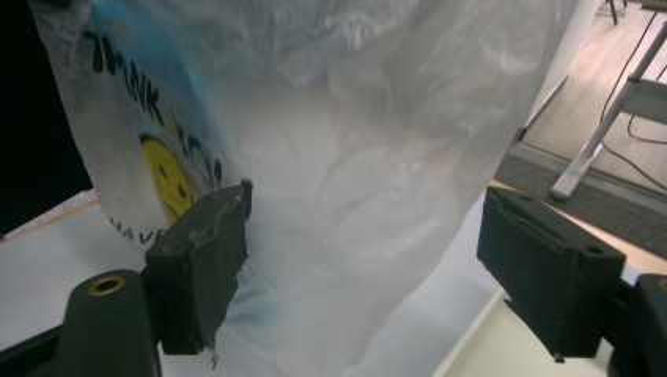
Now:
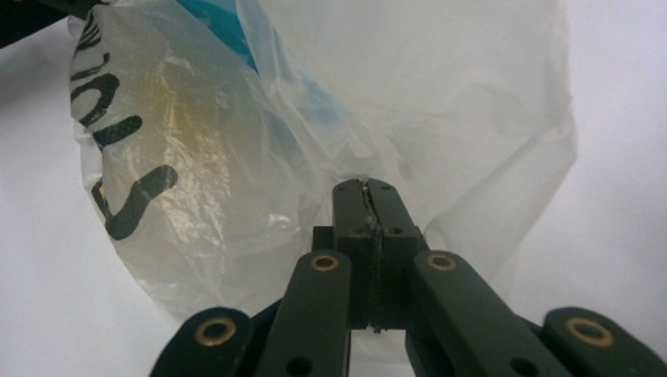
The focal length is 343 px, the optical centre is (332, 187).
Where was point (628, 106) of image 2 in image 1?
[406, 313]
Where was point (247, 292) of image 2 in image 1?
out of view
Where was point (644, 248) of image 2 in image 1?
out of view
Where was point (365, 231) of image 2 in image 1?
on the gripper
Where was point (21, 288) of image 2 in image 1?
out of view
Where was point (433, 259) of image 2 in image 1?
on the gripper
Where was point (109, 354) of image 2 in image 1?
out of view
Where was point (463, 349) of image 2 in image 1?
on the gripper
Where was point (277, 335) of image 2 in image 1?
on the gripper
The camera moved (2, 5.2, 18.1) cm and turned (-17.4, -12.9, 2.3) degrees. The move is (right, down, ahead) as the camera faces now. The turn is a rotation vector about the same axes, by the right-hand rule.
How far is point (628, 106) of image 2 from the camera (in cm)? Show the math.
Match in image 1: (406, 313)
Lens distortion: small
Corrected for the turn = (406, 313) rotated by (17.4, 12.9, -2.3) degrees = (488, 204)
Shift in x = 488 - 628 = -140 px
Pixels from centre = 488 - 332 = 156 px
Depth = (focal length × move right - pixels from centre × move ahead) / shift = (343 × 2 - 156 × 18.1) / (-140) = (686 - 2823.6) / (-140) = -2137.6 / (-140) = 15.3 cm
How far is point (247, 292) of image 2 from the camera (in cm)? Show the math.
Match in image 1: out of view, so can't triangulate
Estimated depth ≈ 12.3 cm
